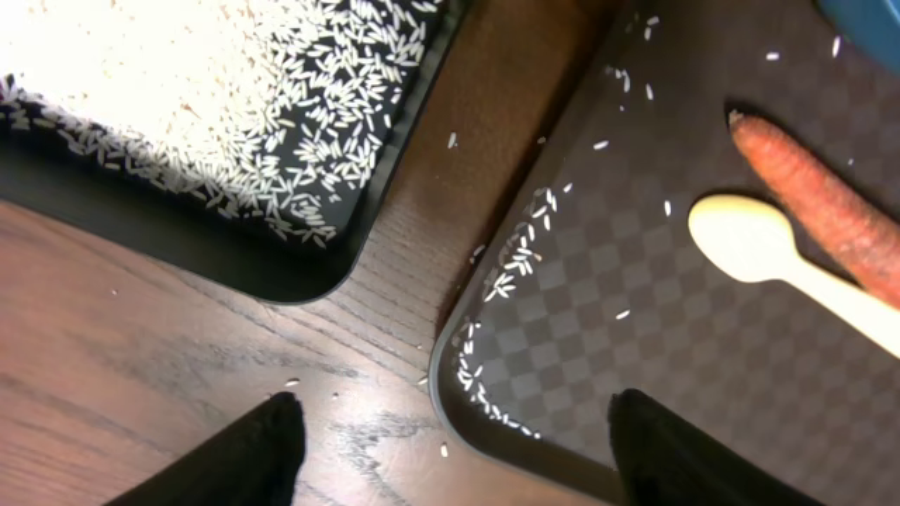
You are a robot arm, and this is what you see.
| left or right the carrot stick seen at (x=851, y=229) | Right. |
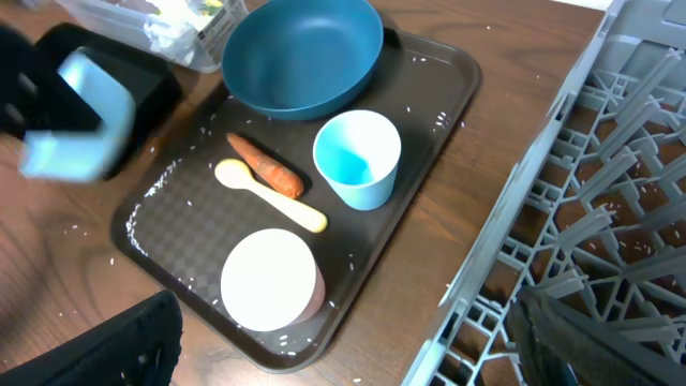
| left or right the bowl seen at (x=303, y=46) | Left. |
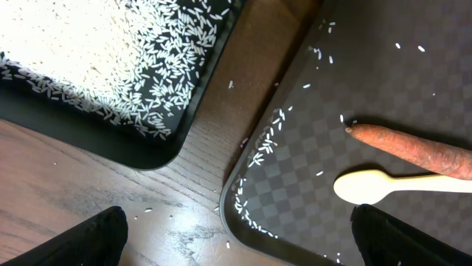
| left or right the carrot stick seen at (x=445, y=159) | Right. |
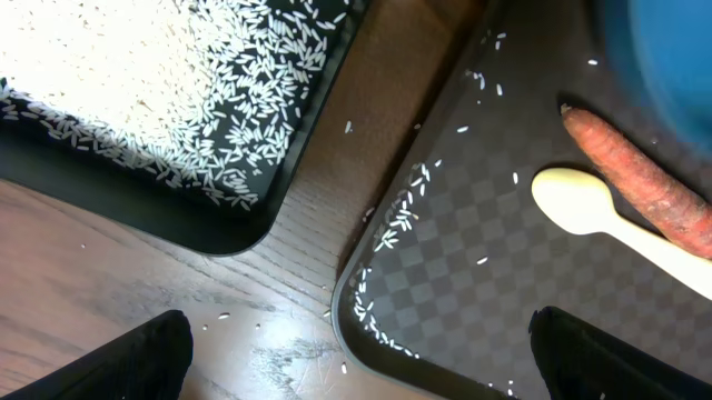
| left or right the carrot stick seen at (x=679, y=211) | Right. |
